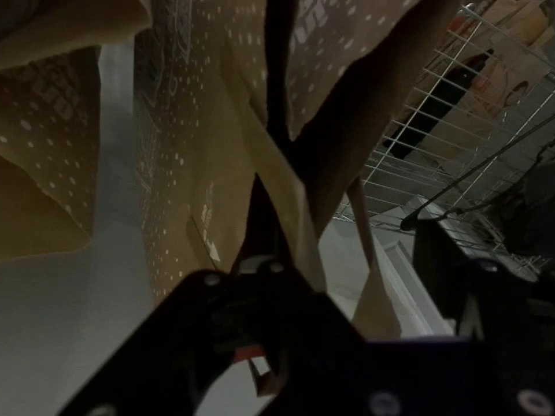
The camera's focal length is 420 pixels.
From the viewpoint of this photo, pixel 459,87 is 99 centimeters away.
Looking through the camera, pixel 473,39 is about 94 centimeters away.
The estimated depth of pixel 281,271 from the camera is 12 centimeters.
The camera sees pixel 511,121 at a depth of 111 centimeters.
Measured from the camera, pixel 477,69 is 99 centimeters away.
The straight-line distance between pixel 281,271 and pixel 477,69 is 105 centimeters.
